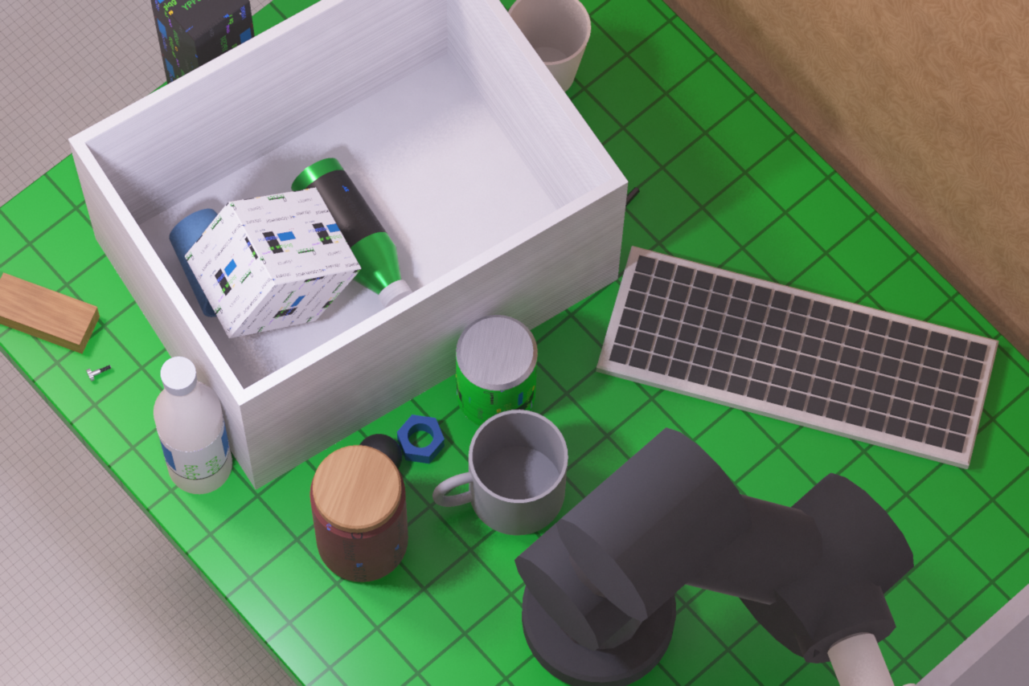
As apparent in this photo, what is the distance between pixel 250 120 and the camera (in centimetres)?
294.7

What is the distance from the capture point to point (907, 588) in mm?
2876

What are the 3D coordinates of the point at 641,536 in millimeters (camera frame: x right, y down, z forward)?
(100, 151, 2452)

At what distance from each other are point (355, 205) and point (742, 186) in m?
0.38

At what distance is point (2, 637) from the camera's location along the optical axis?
3609 millimetres

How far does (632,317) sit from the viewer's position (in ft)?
9.70

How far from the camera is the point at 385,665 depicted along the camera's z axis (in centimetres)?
284.3

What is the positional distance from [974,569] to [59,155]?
4.715ft

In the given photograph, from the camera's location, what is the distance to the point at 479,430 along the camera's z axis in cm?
283.2

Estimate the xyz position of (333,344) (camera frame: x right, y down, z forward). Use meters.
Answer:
(-0.157, 0.001, 2.723)

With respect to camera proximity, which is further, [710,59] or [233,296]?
[710,59]

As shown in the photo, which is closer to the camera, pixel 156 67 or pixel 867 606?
pixel 867 606

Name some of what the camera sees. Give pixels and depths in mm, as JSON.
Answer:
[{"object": "nut", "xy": [418, 426], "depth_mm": 2916}, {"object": "bottle", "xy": [191, 430], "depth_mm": 2762}]

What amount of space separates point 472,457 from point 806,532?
0.40m

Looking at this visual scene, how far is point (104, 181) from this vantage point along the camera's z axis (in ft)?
9.12

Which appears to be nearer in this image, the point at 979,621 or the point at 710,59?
the point at 979,621

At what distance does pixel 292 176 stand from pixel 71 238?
0.718ft

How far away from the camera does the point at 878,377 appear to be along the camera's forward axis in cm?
293.6
